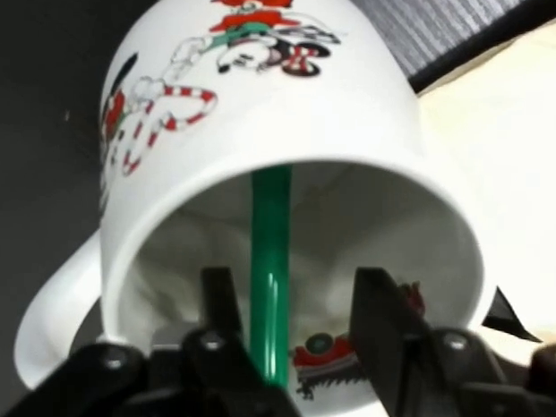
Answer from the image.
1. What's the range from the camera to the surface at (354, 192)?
23.0 cm from the camera.
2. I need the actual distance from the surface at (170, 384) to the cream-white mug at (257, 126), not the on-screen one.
My estimate is 5.3 cm.
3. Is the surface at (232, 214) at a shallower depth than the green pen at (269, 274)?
No
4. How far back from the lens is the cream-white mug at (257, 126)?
Looks like 13.4 cm.
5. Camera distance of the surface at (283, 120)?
It's roughly 13.5 cm from the lens.
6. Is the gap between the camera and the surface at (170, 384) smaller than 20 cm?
Yes
